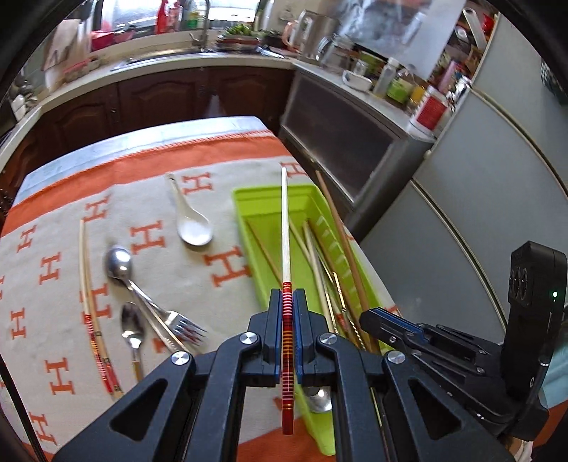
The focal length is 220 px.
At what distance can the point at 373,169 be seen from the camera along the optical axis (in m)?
0.61

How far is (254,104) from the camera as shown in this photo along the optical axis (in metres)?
0.83

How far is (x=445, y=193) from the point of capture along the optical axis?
43.7 centimetres

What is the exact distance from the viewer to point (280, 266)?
0.26 metres

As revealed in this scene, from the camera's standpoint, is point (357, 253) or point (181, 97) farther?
point (181, 97)

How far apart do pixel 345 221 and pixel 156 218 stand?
0.67 metres

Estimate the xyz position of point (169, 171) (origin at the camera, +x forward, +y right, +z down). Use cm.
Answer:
(31.3, -18.8, -11.6)

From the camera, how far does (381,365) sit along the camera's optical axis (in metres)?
0.07

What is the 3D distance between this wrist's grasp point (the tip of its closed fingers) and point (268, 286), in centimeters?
11.3

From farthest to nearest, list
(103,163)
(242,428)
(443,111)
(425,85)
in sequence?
1. (425,85)
2. (443,111)
3. (103,163)
4. (242,428)

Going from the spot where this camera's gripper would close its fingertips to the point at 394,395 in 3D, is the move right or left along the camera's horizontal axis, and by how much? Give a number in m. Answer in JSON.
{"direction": "right", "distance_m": 0.036}

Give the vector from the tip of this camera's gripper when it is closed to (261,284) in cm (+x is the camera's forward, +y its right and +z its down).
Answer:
(6.2, -1.9, 0.3)

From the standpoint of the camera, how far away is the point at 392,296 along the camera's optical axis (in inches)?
26.67

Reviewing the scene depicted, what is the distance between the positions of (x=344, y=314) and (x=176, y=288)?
0.619 feet

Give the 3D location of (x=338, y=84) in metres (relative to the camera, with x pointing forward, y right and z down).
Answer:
(0.577, 0.185, -0.523)

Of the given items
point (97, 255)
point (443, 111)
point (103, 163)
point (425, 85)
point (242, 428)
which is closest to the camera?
point (242, 428)

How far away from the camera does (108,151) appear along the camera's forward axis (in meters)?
0.32

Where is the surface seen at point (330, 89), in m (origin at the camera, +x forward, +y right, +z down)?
(0.628, 0.169, -0.538)

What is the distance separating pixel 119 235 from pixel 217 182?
167 millimetres

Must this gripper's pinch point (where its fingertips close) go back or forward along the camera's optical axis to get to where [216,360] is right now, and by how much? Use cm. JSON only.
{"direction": "back", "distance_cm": 6.4}

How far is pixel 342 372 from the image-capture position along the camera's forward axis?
0.06 metres

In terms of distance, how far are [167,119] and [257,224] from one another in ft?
2.46

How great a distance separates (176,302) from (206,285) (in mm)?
39

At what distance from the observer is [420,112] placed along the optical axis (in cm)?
48.4

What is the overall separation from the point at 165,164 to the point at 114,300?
0.24 m

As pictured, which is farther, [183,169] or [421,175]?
[421,175]

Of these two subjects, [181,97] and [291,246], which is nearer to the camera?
[291,246]
